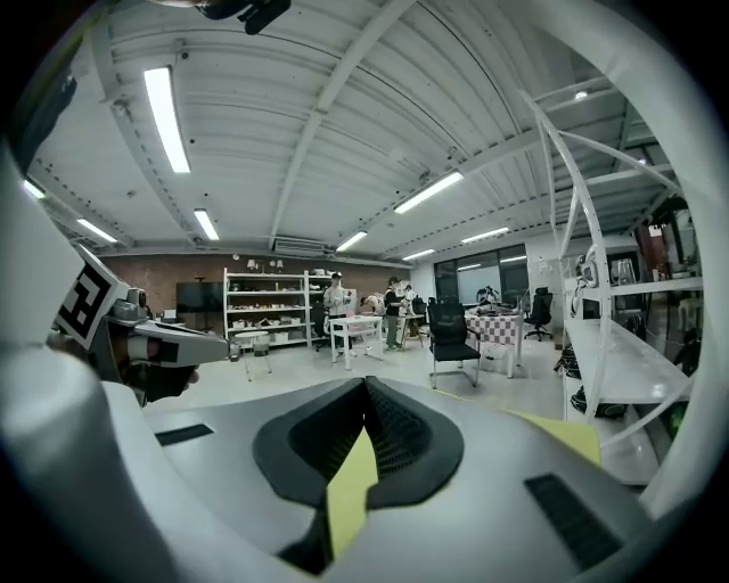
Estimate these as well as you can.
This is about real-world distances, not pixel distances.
### Measure point (449, 317) to point (428, 363), straight line.
3.2 ft

### I'm wondering how far point (465, 260) is from point (504, 359).
11.6 ft

### How much distance separates the camera from point (259, 380)?
6.8 ft

### Which is the far one, point (449, 317) or point (465, 260)?
Point (465, 260)

